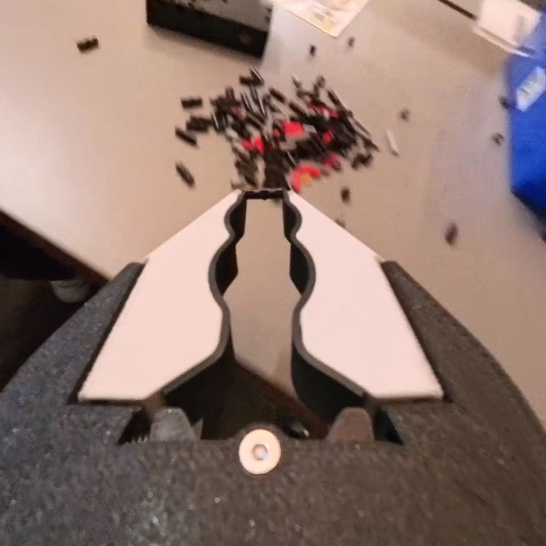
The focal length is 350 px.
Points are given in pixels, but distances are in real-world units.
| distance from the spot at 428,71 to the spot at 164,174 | 32.2 cm |
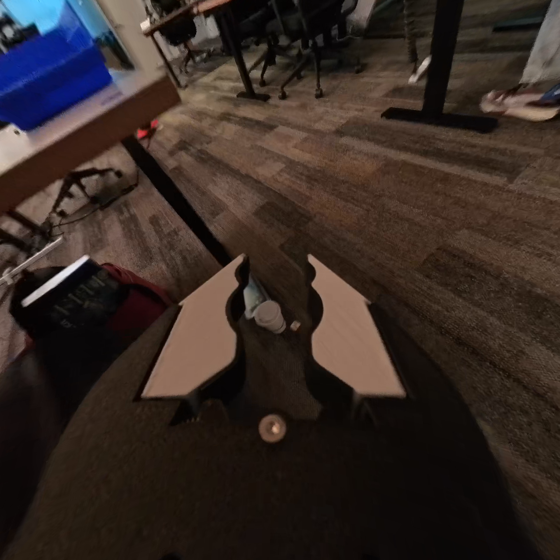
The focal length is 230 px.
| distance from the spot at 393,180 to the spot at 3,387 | 130.0 cm |
